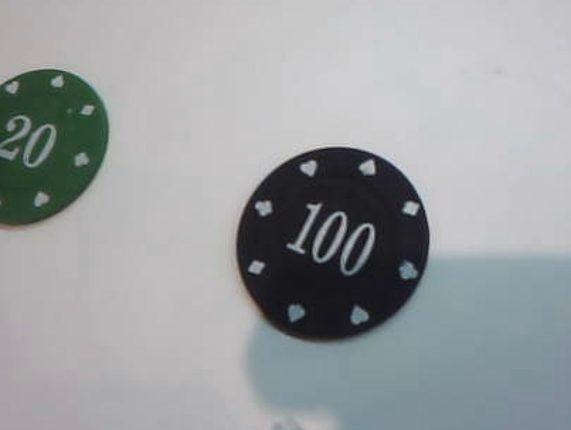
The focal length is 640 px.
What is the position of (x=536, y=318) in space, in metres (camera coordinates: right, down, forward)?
(0.044, 0.018, 0.113)

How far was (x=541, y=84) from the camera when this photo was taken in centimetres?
12.5

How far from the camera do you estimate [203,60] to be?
0.488ft

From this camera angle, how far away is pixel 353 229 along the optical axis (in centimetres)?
12.6

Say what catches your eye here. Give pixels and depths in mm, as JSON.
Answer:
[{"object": "black chip", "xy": [333, 244], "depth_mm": 126}]

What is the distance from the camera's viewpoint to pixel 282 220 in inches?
5.14

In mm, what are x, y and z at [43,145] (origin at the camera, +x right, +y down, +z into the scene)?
(-56, -16, 152)

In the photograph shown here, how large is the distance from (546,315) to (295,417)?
0.159 ft

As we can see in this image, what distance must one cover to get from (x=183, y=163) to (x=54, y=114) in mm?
36

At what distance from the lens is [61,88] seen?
6.14 inches

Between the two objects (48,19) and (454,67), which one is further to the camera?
(48,19)

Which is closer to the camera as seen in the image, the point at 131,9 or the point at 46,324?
the point at 46,324

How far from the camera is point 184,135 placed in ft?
0.47

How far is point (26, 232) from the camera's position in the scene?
0.484ft

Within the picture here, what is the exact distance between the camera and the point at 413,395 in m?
0.12

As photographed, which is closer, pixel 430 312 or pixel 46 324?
pixel 430 312
